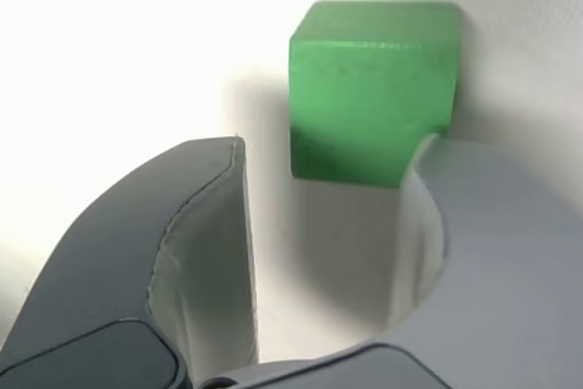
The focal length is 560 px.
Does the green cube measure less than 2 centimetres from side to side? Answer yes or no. No
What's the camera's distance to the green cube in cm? About 13.2 centimetres
